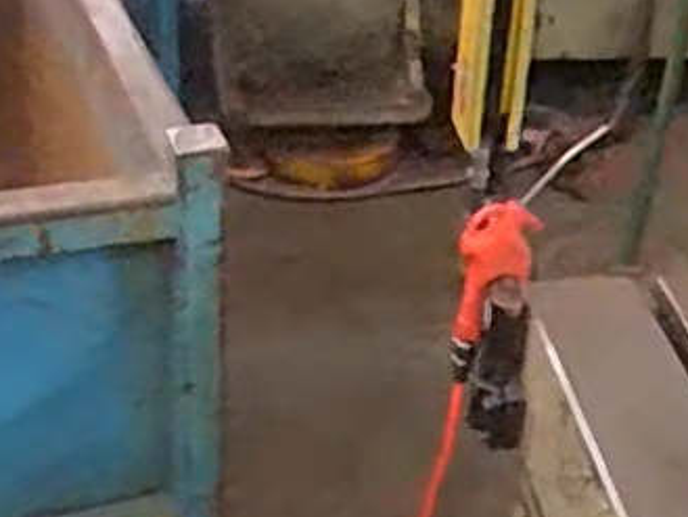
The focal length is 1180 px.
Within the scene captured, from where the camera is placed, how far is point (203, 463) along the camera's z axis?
1.248 meters

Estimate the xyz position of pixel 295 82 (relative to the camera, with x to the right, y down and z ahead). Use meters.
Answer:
(-0.104, -0.375, 2.545)

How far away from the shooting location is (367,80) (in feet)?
8.472

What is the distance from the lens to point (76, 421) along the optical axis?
3.847ft

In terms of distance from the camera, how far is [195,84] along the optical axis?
243.1 cm

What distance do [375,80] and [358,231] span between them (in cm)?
32.9

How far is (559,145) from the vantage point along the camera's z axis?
271.5 centimetres

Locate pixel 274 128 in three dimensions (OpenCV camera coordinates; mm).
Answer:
(-149, -278, 2555)

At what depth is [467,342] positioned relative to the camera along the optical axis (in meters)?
1.052

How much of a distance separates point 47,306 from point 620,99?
1906mm

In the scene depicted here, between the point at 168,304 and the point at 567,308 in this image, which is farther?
the point at 168,304

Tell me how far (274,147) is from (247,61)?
20.0 centimetres

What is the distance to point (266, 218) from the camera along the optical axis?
259.6cm

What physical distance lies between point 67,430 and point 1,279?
20.6 cm

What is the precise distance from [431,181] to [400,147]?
103 mm

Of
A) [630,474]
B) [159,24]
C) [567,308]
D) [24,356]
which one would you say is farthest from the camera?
[159,24]

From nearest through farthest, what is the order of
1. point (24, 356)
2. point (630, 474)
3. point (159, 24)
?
point (630, 474)
point (24, 356)
point (159, 24)

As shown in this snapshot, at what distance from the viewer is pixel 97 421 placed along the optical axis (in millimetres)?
1182

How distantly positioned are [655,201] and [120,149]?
4.226ft

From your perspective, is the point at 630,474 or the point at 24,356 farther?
the point at 24,356

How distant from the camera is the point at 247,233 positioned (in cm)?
258.5

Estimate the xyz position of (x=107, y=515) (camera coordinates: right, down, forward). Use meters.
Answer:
(-0.259, 0.281, 1.277)
